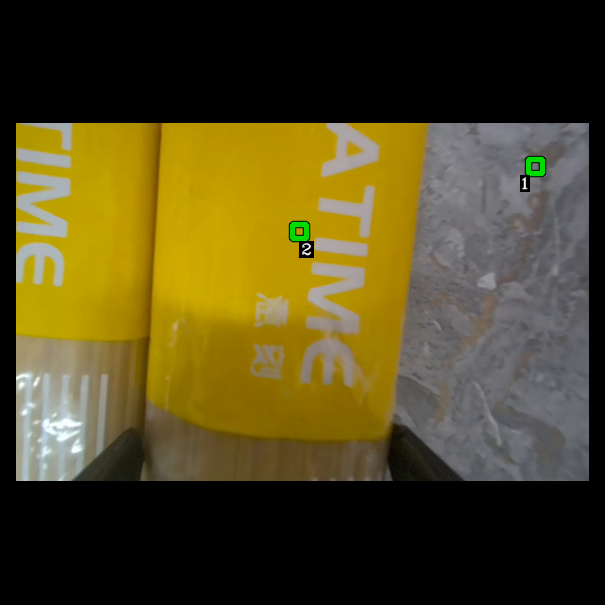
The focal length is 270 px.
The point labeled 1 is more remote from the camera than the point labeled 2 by 2.8 cm.
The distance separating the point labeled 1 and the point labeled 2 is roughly 9.0 cm.
